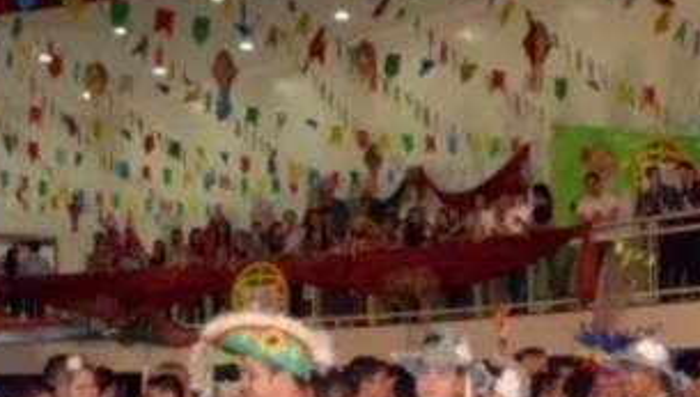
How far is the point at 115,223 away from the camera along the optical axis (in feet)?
90.7

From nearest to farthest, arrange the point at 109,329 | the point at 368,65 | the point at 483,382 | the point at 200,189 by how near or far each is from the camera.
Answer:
the point at 483,382 → the point at 109,329 → the point at 368,65 → the point at 200,189

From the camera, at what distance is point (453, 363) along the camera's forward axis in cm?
831

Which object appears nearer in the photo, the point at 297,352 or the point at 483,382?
the point at 297,352

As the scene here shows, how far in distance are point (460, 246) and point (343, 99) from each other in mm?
8430

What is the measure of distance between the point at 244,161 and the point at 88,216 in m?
3.15

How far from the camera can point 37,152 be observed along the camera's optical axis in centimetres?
2740

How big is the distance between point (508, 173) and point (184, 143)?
299 inches

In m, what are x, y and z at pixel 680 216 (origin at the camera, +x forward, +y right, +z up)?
(16.52, 2.75, -0.15)

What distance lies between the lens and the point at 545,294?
57.6 ft

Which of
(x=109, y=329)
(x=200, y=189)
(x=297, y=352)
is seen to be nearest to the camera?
(x=297, y=352)

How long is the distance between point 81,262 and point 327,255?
1198 centimetres

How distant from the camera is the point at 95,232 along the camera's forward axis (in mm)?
28528

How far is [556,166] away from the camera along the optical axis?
20730mm

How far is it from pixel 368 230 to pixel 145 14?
452cm

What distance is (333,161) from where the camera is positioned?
25532 millimetres

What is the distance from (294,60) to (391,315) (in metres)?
6.83

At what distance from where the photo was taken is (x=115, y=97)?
27436mm

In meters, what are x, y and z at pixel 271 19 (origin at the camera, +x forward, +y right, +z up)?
(23.61, -0.94, 2.16)

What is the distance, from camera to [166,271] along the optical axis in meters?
20.2

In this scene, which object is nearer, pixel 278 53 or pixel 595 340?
pixel 595 340

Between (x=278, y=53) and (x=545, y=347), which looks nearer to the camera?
(x=545, y=347)

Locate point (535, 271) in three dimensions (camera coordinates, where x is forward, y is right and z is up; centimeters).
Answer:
(1761, 166, -66)
